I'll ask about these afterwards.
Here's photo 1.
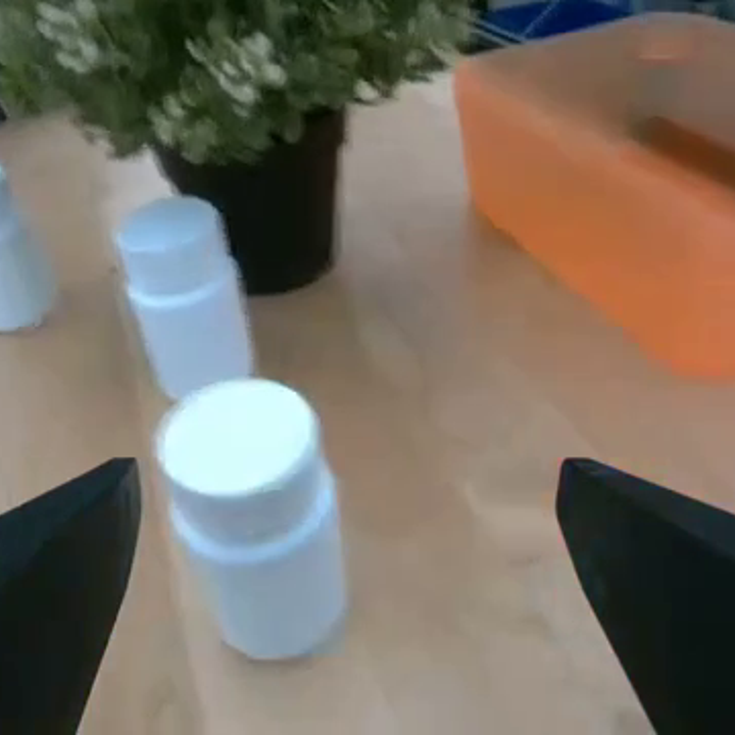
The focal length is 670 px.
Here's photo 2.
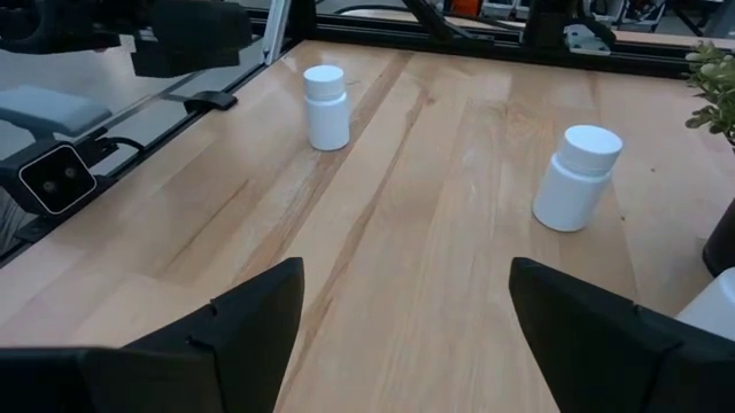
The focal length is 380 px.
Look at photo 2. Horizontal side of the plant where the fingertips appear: left
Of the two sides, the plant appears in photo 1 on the left.
